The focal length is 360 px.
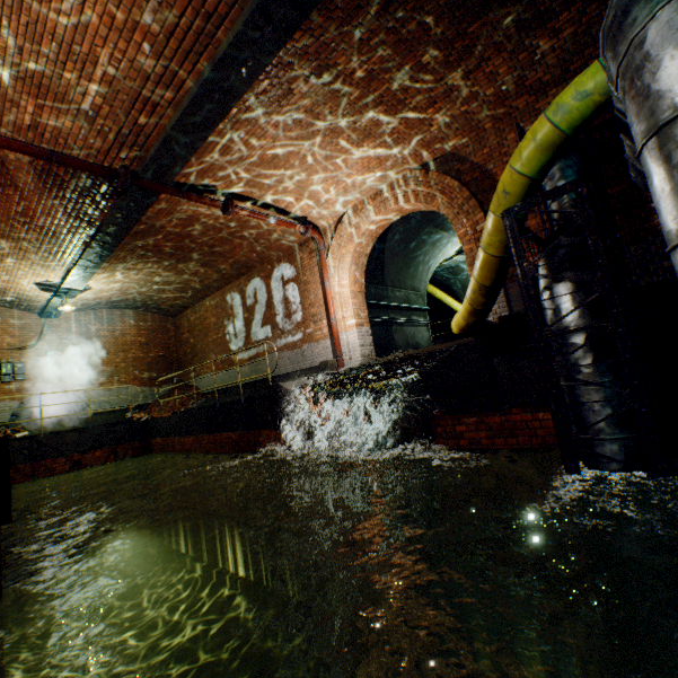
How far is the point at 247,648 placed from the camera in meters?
7.19

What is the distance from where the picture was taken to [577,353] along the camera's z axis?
343cm

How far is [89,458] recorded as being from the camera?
37.8 ft

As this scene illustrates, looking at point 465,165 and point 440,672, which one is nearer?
point 440,672

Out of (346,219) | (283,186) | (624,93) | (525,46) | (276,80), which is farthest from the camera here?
(346,219)

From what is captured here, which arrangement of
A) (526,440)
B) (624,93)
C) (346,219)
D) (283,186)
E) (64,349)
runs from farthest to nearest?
(64,349) → (346,219) → (283,186) → (526,440) → (624,93)

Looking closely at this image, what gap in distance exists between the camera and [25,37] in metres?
4.35

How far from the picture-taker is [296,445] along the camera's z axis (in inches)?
303

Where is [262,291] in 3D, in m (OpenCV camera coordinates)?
(-2.60, -1.61, 12.18)

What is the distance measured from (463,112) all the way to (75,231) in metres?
8.79

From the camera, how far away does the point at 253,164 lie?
7358 millimetres

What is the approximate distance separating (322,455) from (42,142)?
23.9ft

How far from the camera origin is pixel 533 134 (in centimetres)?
363

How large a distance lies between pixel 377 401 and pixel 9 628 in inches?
442

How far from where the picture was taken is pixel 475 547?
16.9ft

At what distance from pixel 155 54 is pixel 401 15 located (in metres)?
3.30

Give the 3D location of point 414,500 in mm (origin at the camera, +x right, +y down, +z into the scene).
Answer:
(1244, 2665, 6001)

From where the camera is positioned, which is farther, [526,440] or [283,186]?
[283,186]

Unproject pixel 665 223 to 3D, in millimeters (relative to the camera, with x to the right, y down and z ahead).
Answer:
(1505, -532, 1681)

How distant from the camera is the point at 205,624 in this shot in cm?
823

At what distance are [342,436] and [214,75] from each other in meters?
6.13

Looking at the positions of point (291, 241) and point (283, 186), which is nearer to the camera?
point (283, 186)

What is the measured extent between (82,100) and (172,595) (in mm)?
11408
